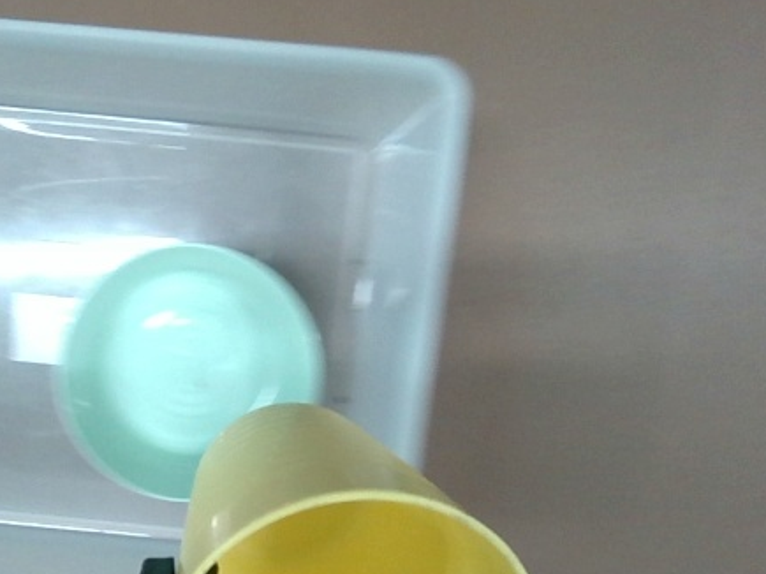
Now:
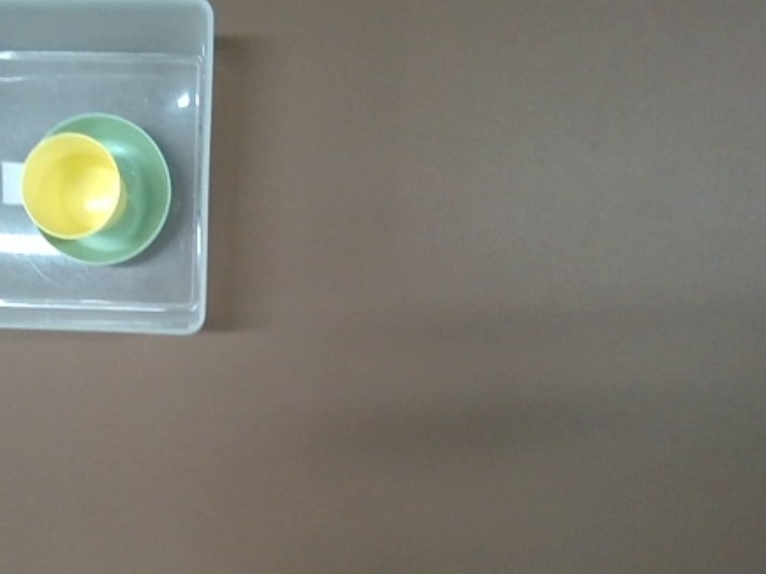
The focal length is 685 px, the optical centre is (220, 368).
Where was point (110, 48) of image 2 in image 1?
[218, 118]
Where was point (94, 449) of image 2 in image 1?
out of view
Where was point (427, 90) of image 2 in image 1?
[738, 227]
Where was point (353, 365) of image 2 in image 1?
out of view
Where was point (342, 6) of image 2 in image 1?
[614, 77]
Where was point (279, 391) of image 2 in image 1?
out of view
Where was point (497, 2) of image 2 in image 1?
out of view
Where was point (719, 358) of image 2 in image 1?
out of view
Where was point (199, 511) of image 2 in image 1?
out of view
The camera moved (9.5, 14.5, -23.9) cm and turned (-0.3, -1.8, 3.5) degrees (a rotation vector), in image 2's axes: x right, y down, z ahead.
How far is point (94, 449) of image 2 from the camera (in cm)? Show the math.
Match in image 1: out of view, so can't triangulate
Depth by eye ~ 62.6 cm
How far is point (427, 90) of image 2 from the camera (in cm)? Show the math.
Match in image 1: (738, 227)
Lens distortion: small
Without the rotation = (738, 227) rotated by (0.3, 1.8, -3.5) degrees = (763, 187)
Shift in x = 763 - 427 = 336 px
Pixels from centre = 763 - 220 = 543 px
Depth = (focal length * move right - pixels from centre * move ahead) / shift = (685 * 9.5 - 543 * (-23.9)) / 336 = (6507.5 - (-12977.7)) / 336 = 19485.2 / 336 = 58.0 cm
